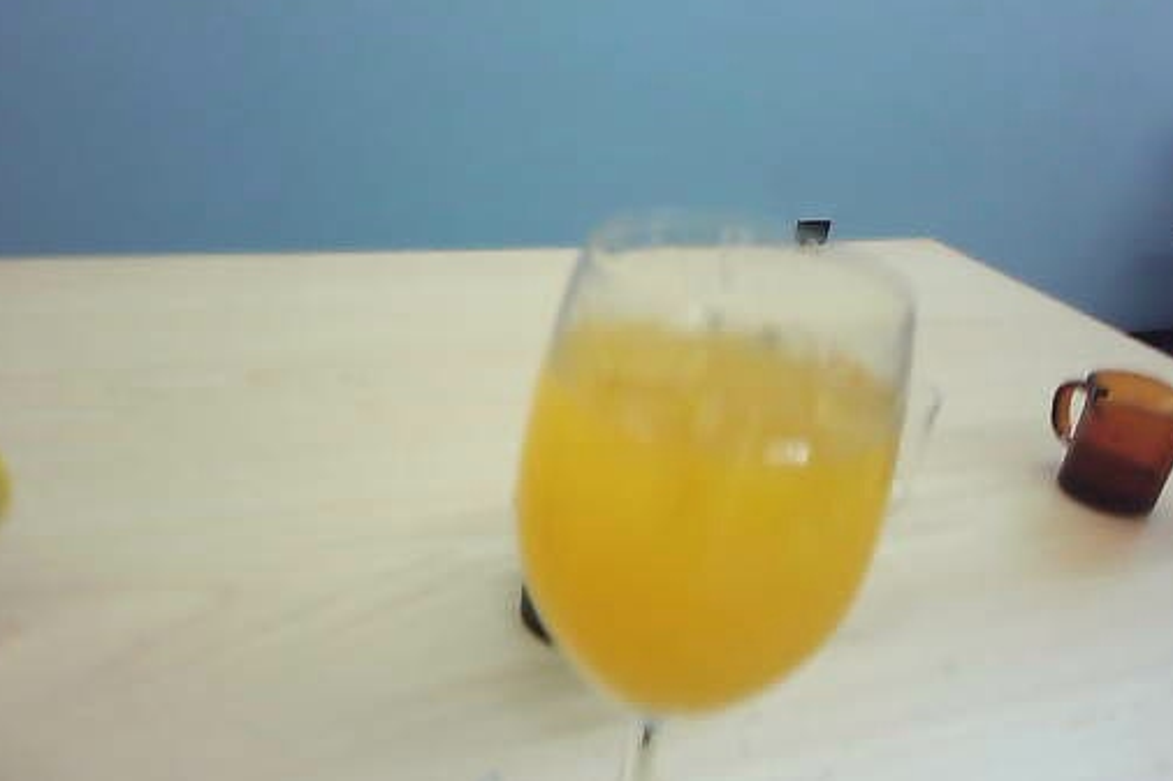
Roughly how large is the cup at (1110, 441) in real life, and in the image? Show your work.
Actual span ≈ 7.8 cm
Edges: (1082, 498), (1144, 376)
Apparent span = sqrt((1144 - 1082)^2 + (498 - 376)^2) = 137 px
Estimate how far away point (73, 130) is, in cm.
161.8
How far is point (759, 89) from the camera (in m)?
2.197
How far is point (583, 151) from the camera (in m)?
2.067
